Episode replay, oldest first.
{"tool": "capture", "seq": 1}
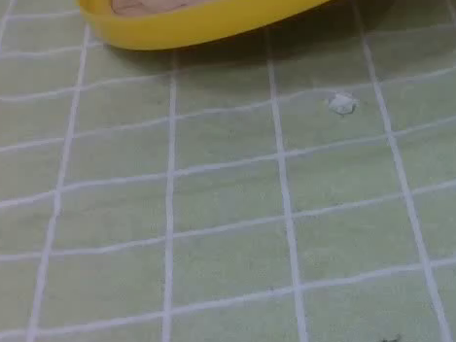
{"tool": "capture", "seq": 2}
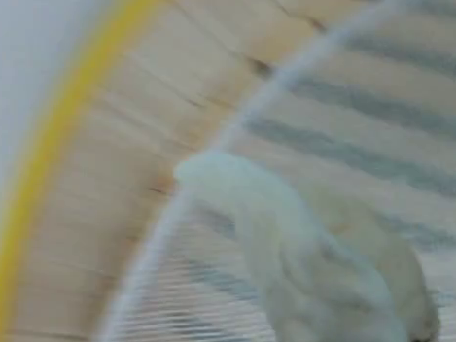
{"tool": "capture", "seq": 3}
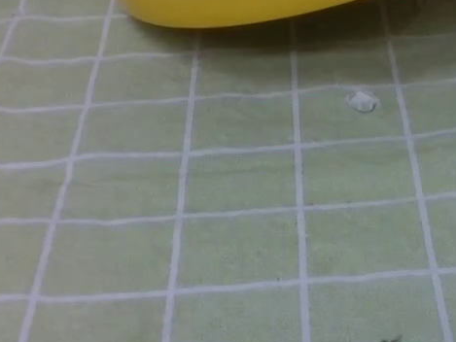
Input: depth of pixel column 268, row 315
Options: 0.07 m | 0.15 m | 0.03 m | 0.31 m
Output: 0.31 m
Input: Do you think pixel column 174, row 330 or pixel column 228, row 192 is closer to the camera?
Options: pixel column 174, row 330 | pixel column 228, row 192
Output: pixel column 174, row 330
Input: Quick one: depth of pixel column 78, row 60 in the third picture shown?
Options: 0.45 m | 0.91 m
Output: 0.45 m
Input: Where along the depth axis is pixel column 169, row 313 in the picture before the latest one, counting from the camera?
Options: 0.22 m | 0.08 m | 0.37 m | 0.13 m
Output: 0.22 m
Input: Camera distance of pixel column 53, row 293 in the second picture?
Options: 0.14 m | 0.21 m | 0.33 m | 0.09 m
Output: 0.21 m
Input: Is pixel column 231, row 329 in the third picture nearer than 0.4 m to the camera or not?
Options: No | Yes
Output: Yes
